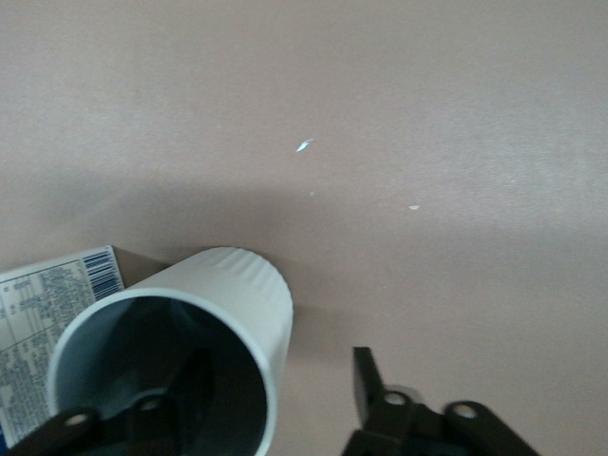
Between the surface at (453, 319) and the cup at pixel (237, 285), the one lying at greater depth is the surface at (453, 319).
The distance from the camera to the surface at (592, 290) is 0.21 metres.
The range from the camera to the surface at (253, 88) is 0.20 metres.
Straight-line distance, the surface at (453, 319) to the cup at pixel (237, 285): 0.13 metres.
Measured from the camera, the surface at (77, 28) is 0.21 metres away.
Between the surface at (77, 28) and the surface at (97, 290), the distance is 0.15 metres.
